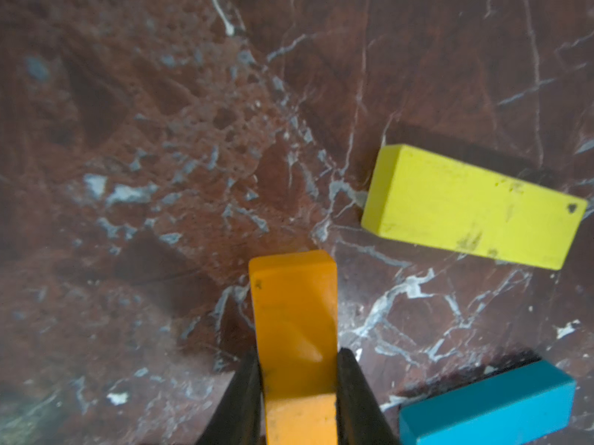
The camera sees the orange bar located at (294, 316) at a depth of 8.3 cm.
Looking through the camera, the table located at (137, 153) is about 7.6 cm away.
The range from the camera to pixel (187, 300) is 8.9 cm.
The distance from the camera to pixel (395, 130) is 9.0 cm.
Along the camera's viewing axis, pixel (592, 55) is 10.0 cm out.
